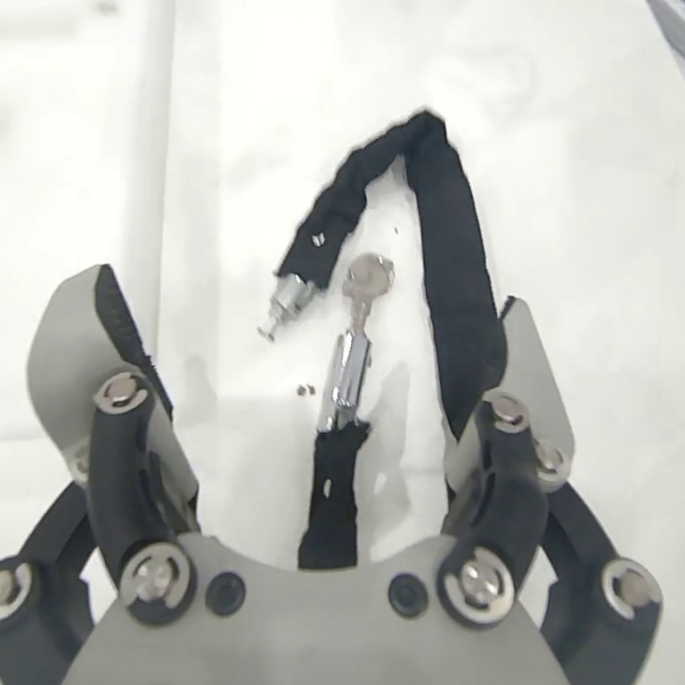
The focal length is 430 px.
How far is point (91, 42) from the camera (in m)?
0.246
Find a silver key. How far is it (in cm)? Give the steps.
Pixel: (369, 275)
Opposite edges: (351, 315), (380, 256)
Size in pixels = sqrt((380 - 351)^2 + (315 - 256)^2) = 66 px
Actual size: about 3.7 cm
Distance = focal length * actual size / size in pixels = 430 * 3.7 / 66 = 24.1 cm
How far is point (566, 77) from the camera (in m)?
0.288
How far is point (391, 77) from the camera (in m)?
0.283
